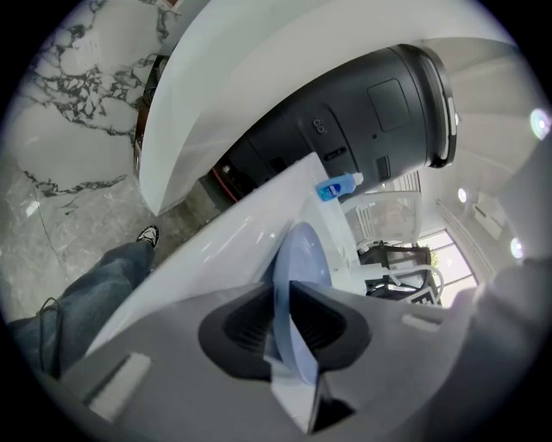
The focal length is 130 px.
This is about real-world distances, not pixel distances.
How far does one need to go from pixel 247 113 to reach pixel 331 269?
1.749ft

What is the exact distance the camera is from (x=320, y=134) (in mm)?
386

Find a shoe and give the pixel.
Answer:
[148,235]

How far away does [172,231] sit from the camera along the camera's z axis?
0.648 metres

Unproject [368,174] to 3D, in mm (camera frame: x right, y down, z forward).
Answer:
(363, -178, 448)

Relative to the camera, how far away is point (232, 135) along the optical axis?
370 mm

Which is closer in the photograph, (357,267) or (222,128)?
(222,128)

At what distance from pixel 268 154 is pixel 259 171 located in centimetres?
8.9

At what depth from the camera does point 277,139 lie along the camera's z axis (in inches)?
17.02

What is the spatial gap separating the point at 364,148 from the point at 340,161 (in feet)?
0.324

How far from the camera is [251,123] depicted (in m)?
0.367

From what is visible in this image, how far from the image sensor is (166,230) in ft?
2.046

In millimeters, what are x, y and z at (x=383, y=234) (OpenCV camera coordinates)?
(730, 108, 759)

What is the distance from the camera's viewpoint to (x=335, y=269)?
1.291ft

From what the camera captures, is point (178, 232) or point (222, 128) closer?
point (222, 128)

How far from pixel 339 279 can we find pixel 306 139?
0.504 meters

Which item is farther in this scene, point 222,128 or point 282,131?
point 282,131

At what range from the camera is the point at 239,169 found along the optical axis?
0.545 meters
